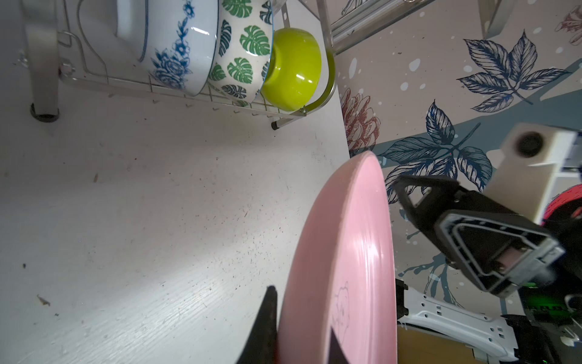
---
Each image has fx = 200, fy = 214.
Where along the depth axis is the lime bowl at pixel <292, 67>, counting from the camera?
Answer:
Roughly 27.5 cm.
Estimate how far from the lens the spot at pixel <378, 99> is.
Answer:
I'd estimate 72.0 cm.
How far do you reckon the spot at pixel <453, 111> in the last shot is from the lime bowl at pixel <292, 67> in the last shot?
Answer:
My estimate is 57.4 cm.
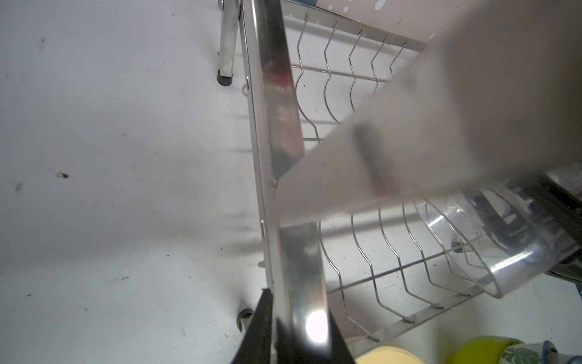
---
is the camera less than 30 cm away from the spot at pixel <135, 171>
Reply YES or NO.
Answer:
YES
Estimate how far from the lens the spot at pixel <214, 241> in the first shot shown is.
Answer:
The camera is 28.6 cm from the spot at pixel <214, 241> in the first shot shown.
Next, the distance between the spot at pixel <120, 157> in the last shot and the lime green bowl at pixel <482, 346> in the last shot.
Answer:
Just about 38.4 cm.
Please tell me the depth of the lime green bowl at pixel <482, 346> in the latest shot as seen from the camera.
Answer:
I'd estimate 20.9 cm.
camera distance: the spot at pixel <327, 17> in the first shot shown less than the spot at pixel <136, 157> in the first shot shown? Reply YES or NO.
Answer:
NO
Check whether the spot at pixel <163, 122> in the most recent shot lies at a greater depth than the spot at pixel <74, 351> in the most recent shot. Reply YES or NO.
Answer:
YES
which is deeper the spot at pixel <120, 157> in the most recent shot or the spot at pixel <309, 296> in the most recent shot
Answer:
The spot at pixel <120, 157> in the most recent shot, it's more distant.
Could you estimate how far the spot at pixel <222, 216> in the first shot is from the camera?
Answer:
About 30.2 cm from the camera.
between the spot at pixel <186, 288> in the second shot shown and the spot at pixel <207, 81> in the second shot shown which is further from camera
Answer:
The spot at pixel <207, 81> in the second shot shown sits farther back.
